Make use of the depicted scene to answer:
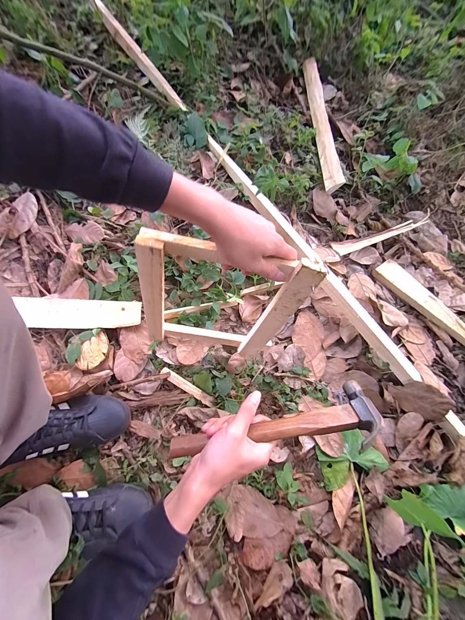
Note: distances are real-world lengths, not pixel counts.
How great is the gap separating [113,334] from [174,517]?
445 millimetres

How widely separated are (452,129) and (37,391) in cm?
121.6

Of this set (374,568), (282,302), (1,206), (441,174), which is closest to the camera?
(282,302)

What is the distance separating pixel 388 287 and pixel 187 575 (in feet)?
2.589

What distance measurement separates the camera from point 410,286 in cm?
70.0

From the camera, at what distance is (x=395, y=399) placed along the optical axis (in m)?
0.574

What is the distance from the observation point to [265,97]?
88.1cm

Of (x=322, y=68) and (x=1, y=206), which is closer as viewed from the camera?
(x=1, y=206)

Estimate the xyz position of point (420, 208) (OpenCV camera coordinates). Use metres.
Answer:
(0.634, -0.343, 0.840)

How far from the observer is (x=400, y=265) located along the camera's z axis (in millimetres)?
730

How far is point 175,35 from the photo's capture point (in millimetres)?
703

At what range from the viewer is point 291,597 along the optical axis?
1.364ft

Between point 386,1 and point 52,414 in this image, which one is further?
point 386,1

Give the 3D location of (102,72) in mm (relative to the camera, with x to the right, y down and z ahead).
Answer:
(-394, -718, 753)

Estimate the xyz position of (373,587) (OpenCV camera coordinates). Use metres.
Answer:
(0.234, 0.460, 0.413)

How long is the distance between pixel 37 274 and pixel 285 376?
26.31 inches

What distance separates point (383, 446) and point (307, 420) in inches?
13.50

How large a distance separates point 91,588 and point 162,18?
3.807 ft

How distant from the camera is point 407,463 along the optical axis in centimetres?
50.2

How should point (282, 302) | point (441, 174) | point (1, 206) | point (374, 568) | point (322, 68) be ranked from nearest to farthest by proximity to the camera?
point (282, 302) → point (374, 568) → point (1, 206) → point (441, 174) → point (322, 68)

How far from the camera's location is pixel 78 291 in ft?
1.963

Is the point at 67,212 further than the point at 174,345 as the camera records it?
Yes

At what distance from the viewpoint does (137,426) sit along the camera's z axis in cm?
52.4
